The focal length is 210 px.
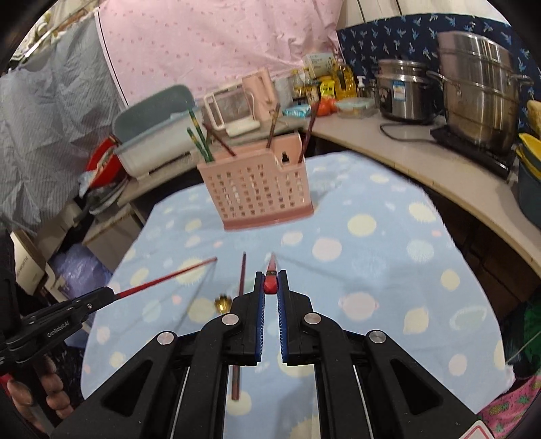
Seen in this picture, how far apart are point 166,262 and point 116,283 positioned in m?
0.153

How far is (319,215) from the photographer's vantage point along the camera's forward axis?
39.6cm

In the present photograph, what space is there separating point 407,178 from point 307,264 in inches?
13.61

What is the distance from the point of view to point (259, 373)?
0.203 m

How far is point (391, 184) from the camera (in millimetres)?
417

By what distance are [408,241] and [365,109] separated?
68.4 centimetres

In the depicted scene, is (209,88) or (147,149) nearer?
(147,149)

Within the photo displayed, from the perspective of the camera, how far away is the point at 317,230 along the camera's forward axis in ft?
1.200

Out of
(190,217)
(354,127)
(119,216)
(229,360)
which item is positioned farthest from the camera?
(119,216)

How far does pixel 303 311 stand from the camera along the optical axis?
0.086m

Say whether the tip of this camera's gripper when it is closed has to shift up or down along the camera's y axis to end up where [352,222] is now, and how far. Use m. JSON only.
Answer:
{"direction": "up", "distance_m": 0.045}

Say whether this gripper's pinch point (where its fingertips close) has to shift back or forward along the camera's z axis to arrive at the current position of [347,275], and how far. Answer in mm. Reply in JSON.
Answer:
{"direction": "forward", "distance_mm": 151}

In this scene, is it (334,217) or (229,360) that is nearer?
(229,360)

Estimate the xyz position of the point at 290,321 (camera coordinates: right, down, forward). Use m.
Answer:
(0.007, 0.038, 0.079)

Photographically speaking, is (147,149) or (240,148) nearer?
(240,148)

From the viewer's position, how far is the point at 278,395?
0.580ft

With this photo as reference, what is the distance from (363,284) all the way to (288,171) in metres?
0.217

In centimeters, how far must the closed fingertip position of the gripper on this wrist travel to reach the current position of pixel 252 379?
15.9

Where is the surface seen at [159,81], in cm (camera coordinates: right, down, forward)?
(-55.6, -71.8, 73.5)

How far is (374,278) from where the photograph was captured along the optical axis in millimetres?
263

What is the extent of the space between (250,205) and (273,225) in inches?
2.30

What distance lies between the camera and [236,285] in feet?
1.040

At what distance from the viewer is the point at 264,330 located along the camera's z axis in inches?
9.74

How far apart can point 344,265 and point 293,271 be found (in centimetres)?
7.7

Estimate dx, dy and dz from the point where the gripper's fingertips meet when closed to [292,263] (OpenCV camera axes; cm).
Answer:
(3.2, 2.0, 19.4)

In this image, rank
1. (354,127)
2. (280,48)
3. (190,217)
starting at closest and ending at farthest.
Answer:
(190,217), (354,127), (280,48)

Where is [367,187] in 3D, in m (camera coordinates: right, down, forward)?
(0.213, -0.089, 0.428)
